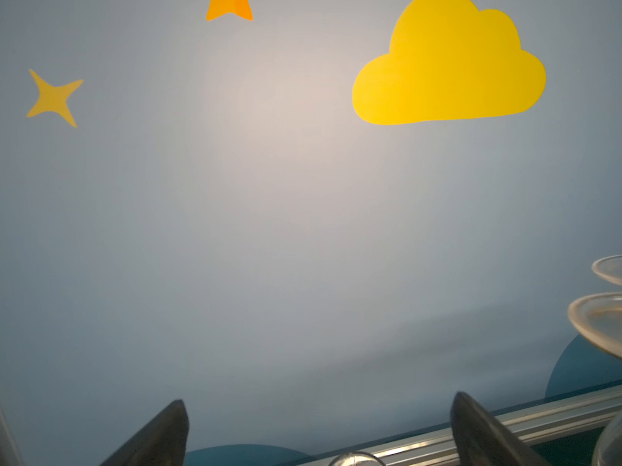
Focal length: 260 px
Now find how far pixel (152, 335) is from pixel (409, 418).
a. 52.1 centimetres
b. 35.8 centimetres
b
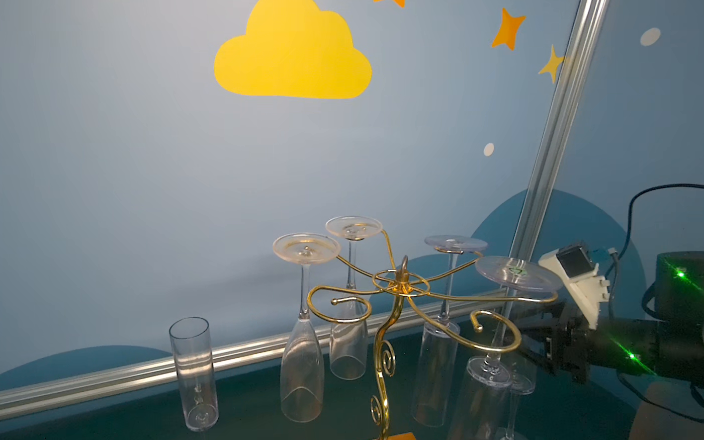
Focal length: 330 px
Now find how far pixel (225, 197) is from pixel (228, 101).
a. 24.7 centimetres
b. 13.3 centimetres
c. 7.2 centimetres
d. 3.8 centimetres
b
